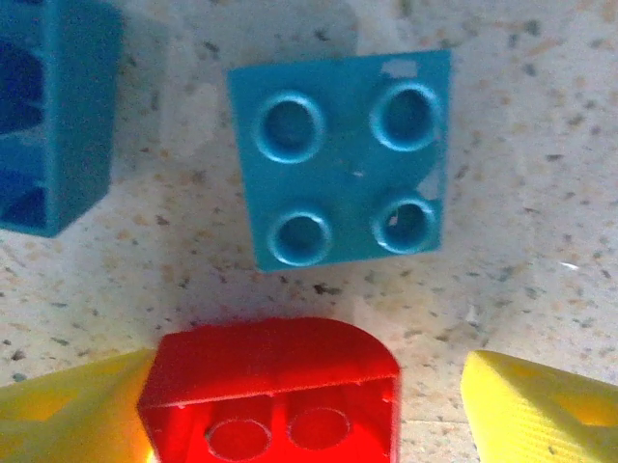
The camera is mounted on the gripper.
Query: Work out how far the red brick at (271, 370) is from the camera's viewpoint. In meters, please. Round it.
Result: 0.07 meters
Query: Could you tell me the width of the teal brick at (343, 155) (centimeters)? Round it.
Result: 3 centimeters
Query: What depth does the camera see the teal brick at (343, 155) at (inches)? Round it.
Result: 2 inches
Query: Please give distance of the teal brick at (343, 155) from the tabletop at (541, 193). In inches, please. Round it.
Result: 2 inches
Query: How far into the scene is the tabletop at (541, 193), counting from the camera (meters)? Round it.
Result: 0.08 meters
